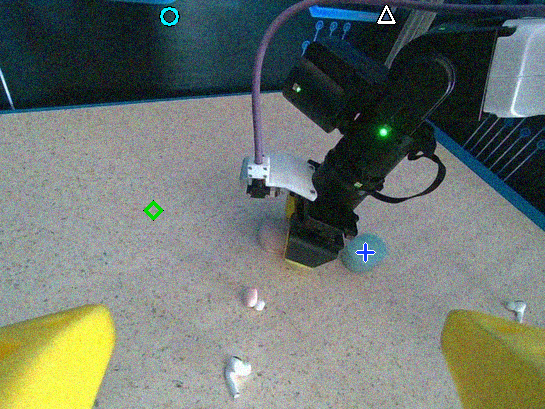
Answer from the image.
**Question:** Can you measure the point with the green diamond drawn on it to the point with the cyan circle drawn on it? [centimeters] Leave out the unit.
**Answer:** 30.3

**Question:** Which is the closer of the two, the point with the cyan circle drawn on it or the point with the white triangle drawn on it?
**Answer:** point with the cyan circle drawn on it

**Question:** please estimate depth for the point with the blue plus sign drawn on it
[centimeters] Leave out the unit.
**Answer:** 41.0

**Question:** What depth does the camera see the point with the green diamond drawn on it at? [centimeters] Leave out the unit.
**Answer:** 40.3

